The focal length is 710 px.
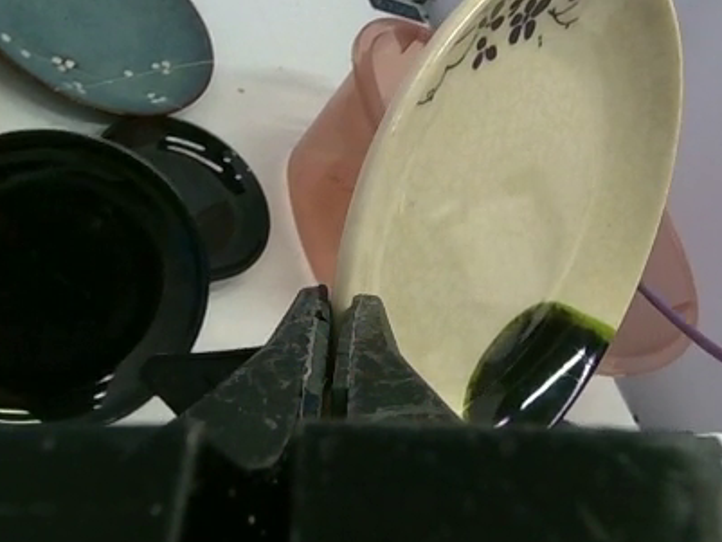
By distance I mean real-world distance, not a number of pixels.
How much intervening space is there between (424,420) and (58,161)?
294mm

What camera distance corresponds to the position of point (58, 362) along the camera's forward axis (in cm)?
35.5

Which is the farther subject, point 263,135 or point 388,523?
point 263,135

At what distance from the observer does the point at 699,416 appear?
830mm

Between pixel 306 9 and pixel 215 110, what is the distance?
250 millimetres

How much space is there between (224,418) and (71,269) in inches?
11.59

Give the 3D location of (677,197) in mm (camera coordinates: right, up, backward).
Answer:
(377, 88, -830)

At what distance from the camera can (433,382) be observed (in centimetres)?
19.8

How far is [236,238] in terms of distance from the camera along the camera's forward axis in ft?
1.856

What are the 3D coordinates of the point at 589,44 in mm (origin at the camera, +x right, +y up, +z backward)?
(63, 62, -190)

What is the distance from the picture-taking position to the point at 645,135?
0.721ft

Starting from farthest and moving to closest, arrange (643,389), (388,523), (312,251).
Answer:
(643,389) → (312,251) → (388,523)

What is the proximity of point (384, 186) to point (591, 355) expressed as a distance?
13.0 cm

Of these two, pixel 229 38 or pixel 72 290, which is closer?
pixel 72 290

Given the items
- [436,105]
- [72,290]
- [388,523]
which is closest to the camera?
[388,523]

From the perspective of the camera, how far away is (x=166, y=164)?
560 mm

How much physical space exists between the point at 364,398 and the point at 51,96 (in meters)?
0.525

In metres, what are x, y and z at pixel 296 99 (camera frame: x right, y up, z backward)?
(-0.067, 0.176, -0.720)

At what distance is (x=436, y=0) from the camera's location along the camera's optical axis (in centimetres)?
106.4

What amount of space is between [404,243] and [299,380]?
0.078m

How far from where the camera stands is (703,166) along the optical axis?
2.648 feet

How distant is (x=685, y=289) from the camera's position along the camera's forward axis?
0.705 metres

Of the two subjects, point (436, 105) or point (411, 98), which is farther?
point (436, 105)
